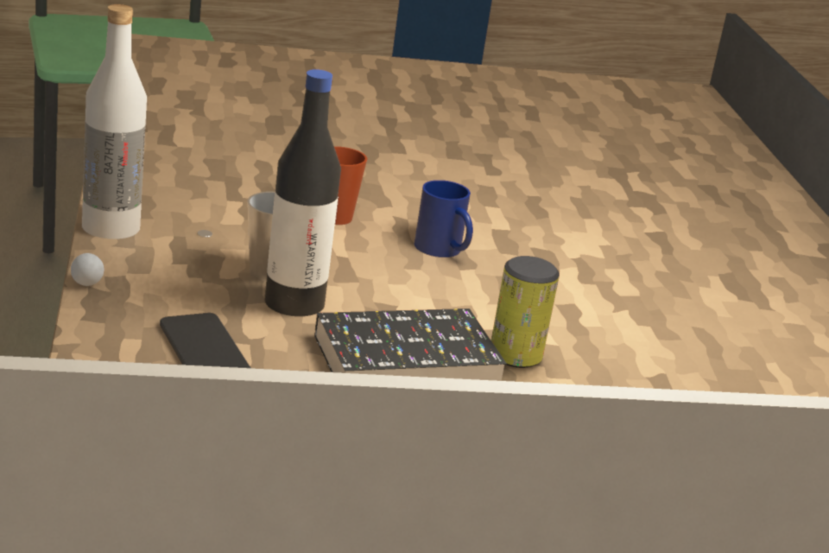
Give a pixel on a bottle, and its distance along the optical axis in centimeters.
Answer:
[114, 137], 181.2 centimeters

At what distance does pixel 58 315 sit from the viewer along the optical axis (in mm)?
1682

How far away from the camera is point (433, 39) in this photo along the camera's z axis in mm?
4197

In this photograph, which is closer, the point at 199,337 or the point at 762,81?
the point at 199,337

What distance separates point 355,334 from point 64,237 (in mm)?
1992

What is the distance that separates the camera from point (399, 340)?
1672mm

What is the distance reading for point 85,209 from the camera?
187.4 centimetres

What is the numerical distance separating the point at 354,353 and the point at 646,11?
9.829 ft

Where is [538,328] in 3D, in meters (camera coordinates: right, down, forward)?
(0.147, 0.062, 1.693)

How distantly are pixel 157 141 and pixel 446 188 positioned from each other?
1.619 ft

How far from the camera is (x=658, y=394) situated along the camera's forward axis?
1.286 m

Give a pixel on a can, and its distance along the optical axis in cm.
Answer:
[524,310], 167.8 cm

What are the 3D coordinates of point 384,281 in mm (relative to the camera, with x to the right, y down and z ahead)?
(-39, 6, 1873)

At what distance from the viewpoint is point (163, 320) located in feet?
5.533

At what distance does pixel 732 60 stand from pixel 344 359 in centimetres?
139.1

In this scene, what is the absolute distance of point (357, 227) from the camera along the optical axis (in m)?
2.009

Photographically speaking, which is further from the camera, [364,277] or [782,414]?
[364,277]

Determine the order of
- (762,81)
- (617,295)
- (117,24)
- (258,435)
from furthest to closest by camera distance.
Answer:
(762,81)
(617,295)
(117,24)
(258,435)

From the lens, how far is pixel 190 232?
1926 mm
